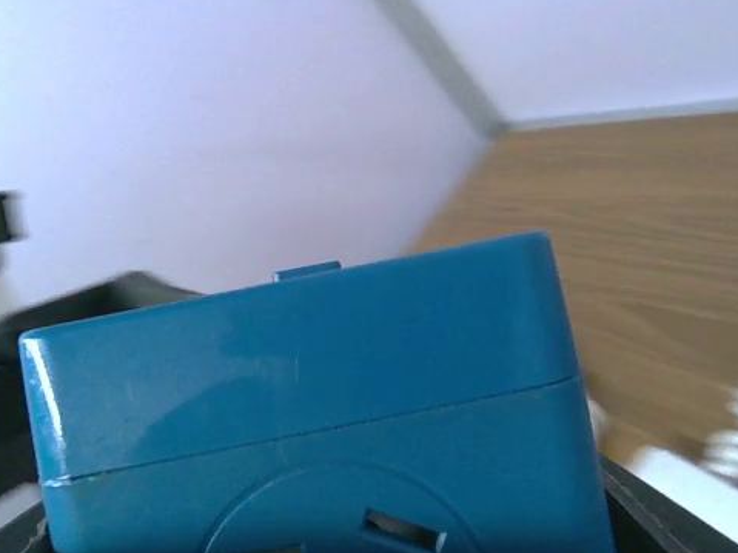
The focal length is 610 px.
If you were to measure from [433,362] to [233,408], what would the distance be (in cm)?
2.6

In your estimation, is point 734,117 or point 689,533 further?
point 734,117

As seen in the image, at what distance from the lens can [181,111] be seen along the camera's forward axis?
2.276 feet

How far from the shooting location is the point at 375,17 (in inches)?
30.79

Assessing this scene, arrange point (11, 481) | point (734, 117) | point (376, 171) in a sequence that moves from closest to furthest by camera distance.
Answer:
point (11, 481)
point (734, 117)
point (376, 171)

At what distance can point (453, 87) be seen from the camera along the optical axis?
843mm

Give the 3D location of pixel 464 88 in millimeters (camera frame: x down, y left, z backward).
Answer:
(-261, -132, -841)

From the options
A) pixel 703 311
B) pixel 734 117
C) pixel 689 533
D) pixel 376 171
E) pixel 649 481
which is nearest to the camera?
pixel 689 533

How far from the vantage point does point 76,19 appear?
0.629 m

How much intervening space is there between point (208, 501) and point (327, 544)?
0.052ft

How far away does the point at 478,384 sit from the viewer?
0.255ft

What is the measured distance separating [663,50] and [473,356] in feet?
2.032

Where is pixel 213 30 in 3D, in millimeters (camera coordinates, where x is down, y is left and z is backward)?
(-286, 181, -694)

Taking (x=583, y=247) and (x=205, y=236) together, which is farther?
(x=205, y=236)

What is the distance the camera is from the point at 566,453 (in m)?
0.078

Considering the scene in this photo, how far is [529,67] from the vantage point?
0.739 meters

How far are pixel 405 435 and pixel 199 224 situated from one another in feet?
2.245

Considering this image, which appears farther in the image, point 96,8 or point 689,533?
point 96,8

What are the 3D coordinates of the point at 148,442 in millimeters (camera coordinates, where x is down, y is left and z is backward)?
(21, 28, -75)

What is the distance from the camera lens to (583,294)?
1.699 ft

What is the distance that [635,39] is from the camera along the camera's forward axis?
23.54 inches

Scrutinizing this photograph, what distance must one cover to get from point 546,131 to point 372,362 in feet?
2.387

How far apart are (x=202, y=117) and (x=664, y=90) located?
507 mm
